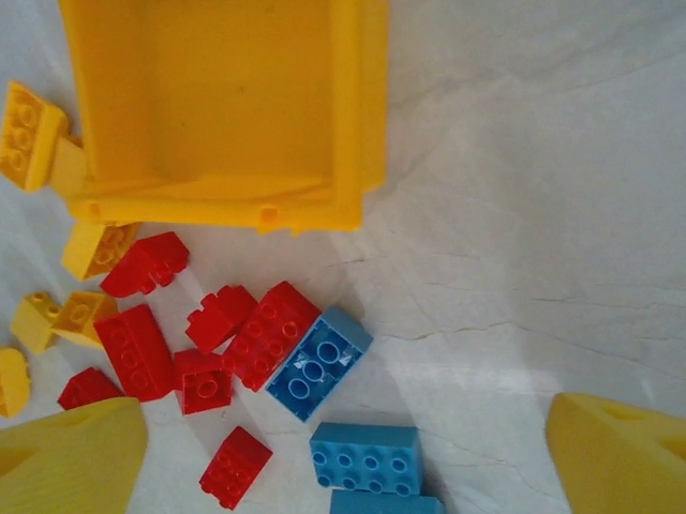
Question: Let me know the depth of pixel 540,460. Use a full sentence.
Answer: The estimated depth of pixel 540,460 from the camera is 227 millimeters.

Question: Let me know the depth of the red brick at 268,333. Use a full sentence.
Answer: The estimated depth of the red brick at 268,333 from the camera is 243 millimeters.

Question: Let me know the depth of the yellow bin at 359,107. Use a full sentence.
Answer: The estimated depth of the yellow bin at 359,107 from the camera is 141 millimeters.

Question: Let me know the depth of pixel 598,73. Use a full sentence.
Answer: The estimated depth of pixel 598,73 from the camera is 176 millimeters.

Question: Let me know the depth of the blue brick at 318,362. Use a full sentence.
Answer: The estimated depth of the blue brick at 318,362 from the camera is 233 millimeters.

